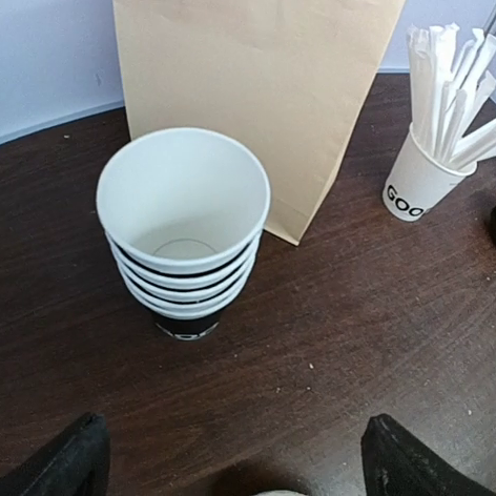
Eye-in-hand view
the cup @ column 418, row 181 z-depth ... 348 millimetres
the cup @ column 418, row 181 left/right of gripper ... Right
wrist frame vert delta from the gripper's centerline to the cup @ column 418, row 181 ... 17 millimetres up
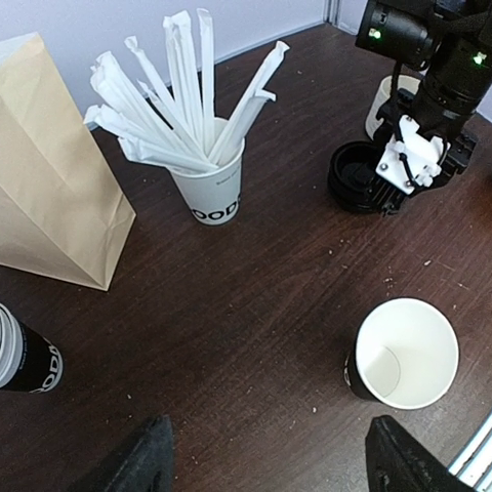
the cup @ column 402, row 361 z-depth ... 332 millimetres
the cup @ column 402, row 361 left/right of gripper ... Right
